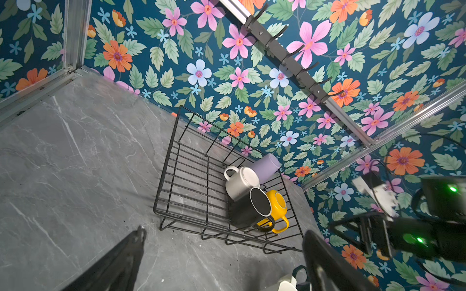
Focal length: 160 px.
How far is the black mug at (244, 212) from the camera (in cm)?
45.0
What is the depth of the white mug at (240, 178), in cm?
51.0
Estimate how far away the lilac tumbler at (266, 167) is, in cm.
55.2
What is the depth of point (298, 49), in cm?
47.8
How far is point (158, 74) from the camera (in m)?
0.577
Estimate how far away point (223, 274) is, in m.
0.396
